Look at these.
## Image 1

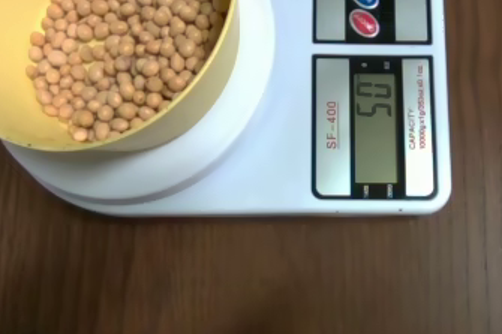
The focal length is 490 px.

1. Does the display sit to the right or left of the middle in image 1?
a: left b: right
b
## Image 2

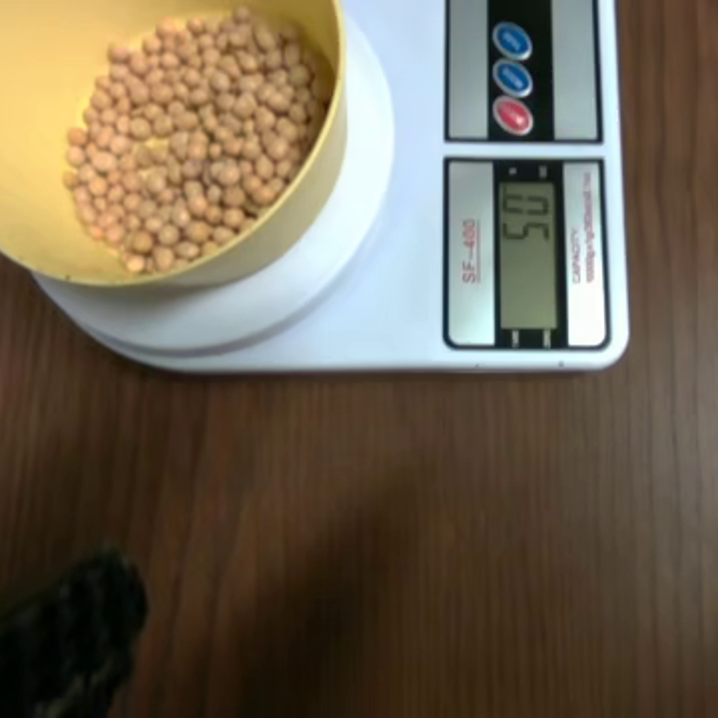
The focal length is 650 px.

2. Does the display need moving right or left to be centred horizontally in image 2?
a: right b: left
b
